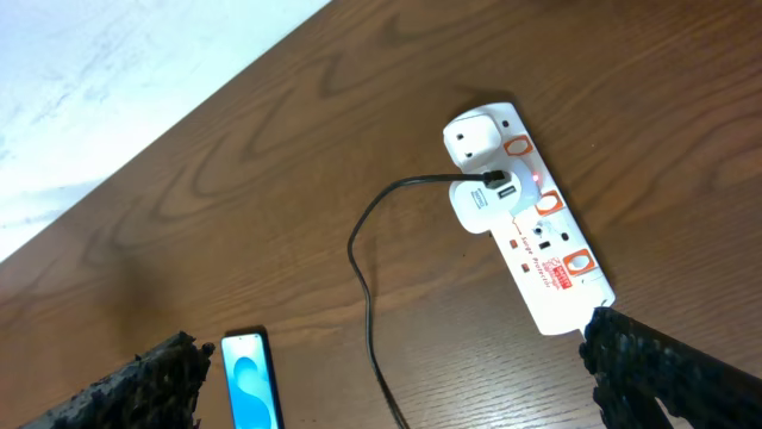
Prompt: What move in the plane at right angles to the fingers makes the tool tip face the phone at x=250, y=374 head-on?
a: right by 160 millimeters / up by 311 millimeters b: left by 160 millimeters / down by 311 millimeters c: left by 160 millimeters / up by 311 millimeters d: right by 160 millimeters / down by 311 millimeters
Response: b

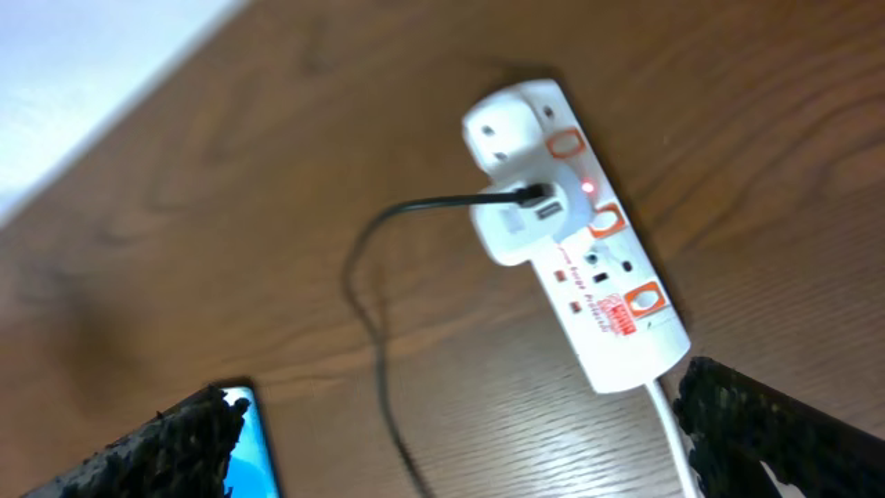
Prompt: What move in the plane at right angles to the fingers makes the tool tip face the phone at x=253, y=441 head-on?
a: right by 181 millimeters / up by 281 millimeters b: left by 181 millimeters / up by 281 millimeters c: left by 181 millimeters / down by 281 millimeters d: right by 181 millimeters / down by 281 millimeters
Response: c

